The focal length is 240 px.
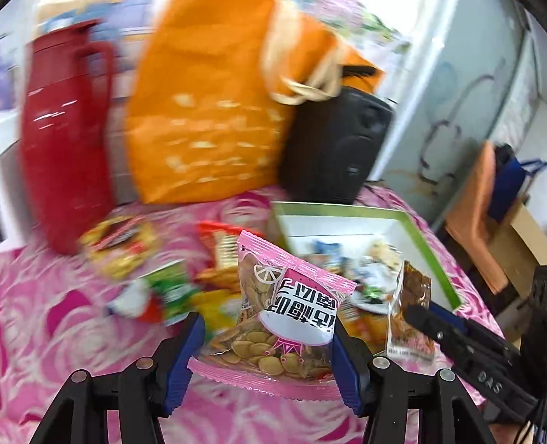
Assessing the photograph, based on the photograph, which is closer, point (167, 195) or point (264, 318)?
point (264, 318)

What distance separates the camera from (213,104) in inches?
10.47

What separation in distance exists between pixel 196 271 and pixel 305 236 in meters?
0.171

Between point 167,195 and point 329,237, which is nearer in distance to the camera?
point 167,195

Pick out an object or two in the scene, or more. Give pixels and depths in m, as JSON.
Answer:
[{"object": "pumpkin-seed packet", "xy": [281, 311], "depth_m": 0.099}]

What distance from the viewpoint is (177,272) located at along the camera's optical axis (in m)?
0.234

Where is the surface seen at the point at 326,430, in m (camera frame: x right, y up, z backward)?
(0.056, -0.201, -0.165)

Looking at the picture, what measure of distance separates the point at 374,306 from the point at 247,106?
30.5 centimetres

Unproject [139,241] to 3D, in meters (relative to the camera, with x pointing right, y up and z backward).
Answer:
(-0.149, -0.019, -0.238)

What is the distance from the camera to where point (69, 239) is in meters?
0.218

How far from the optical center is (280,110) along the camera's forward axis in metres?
0.331

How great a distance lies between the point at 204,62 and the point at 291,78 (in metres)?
0.123

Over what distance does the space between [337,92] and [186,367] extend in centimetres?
32.6

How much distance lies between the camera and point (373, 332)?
0.799ft

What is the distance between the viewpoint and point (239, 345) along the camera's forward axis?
0.092 m

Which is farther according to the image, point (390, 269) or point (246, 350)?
point (390, 269)

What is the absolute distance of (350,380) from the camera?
6.7cm

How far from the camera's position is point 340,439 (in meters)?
0.158
